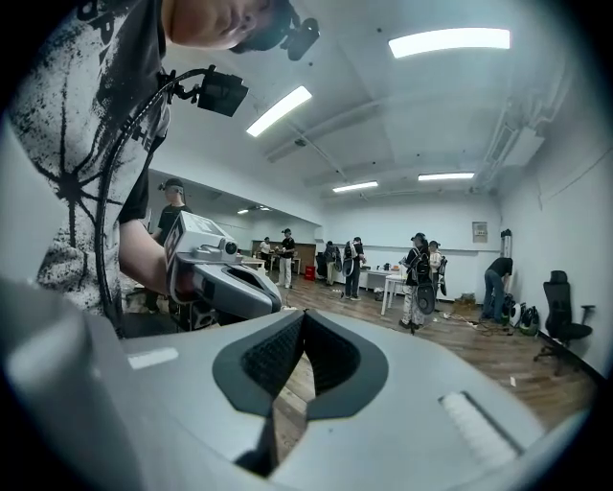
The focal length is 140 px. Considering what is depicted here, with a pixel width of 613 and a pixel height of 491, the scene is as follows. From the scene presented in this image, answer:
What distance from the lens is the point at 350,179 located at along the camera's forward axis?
11.609 feet

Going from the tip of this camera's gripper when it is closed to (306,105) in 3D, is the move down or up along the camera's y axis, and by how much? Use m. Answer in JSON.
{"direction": "up", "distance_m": 2.239}

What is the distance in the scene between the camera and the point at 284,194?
4155mm

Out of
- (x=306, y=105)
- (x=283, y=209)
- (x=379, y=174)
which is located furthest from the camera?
(x=283, y=209)

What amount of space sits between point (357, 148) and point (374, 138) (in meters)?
0.385

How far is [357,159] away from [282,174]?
6.665ft

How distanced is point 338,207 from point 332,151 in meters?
2.787

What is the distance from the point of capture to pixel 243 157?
2.986m

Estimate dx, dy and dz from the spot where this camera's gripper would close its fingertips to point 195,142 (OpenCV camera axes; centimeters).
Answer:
(-219.3, -200.0, 199.4)

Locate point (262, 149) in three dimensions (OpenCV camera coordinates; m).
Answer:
(-1.010, -2.088, 2.891)

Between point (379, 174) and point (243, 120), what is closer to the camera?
point (243, 120)

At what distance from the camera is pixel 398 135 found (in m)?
1.983

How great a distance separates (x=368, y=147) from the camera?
243.0cm

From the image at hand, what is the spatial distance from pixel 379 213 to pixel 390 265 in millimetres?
1689

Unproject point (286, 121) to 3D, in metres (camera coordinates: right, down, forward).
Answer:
(-0.366, -2.134, 2.136)

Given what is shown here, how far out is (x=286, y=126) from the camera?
2.274 metres

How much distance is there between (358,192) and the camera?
4.065 meters

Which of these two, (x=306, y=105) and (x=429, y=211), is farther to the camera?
(x=429, y=211)

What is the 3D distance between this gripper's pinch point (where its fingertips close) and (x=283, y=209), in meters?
4.238

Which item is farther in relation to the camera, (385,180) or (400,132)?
(385,180)

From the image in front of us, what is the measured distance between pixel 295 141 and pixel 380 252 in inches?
154.23

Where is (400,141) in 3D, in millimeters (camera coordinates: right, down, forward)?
(1723, -1838, 2084)

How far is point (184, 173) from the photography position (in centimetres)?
209.0

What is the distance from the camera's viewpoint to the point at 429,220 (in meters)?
3.442

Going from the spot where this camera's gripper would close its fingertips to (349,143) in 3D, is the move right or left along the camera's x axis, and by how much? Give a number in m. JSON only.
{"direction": "right", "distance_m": 0.819}

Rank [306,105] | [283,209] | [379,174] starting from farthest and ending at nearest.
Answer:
1. [283,209]
2. [379,174]
3. [306,105]

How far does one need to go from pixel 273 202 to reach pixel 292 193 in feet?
2.710
